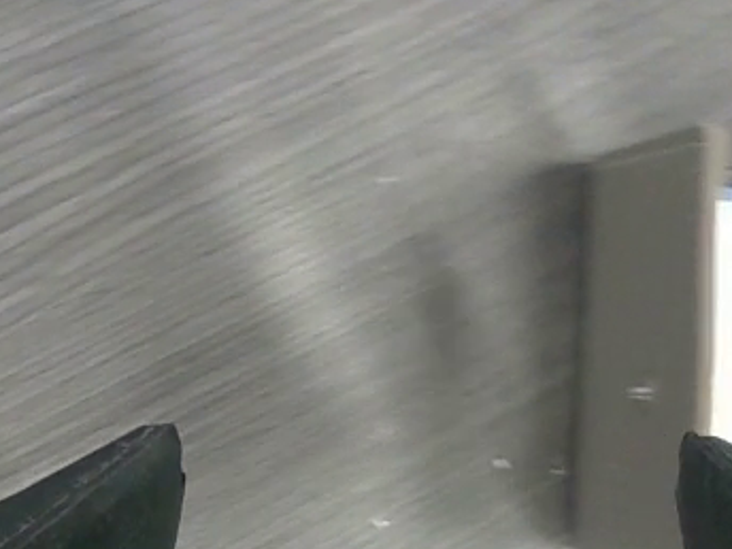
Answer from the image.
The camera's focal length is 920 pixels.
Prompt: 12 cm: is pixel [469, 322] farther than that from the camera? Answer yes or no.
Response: Yes

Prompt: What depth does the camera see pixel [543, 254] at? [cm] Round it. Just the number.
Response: 24

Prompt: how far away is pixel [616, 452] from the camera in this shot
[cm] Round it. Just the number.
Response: 22

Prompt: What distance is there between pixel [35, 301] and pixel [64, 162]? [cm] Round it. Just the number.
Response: 3

